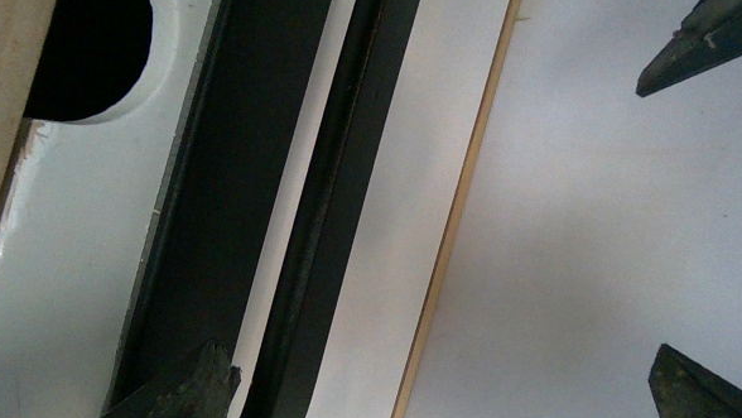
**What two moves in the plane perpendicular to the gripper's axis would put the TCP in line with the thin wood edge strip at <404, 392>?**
0.1 in to the left / 4.2 in down

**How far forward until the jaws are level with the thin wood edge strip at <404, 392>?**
3.9 in

